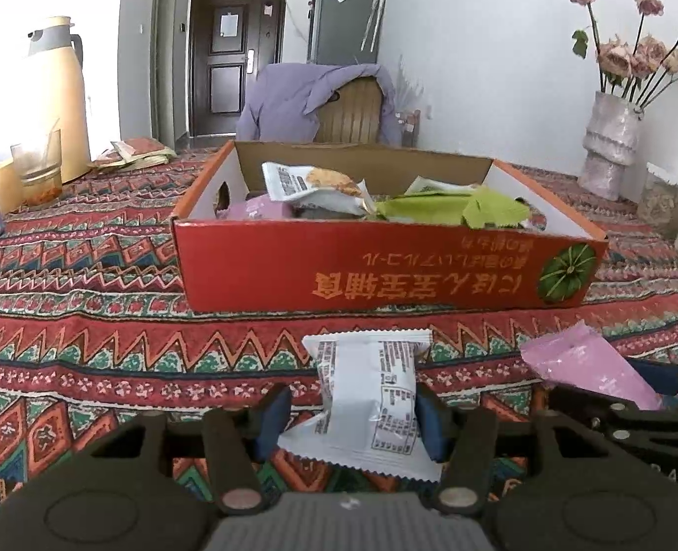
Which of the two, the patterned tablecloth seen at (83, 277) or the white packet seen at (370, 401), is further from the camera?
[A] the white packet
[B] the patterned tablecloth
[B]
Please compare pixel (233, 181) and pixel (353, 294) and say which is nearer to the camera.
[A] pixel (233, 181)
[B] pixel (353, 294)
[B]
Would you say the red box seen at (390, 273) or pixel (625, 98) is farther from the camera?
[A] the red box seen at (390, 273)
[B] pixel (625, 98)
[B]
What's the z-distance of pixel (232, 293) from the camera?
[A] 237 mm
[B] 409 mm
[A]
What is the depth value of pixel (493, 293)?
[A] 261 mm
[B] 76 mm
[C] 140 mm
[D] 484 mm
[A]
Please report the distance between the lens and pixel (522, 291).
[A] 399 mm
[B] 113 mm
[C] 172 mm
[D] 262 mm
[D]
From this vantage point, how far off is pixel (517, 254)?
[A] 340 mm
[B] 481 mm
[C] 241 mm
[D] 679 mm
[C]
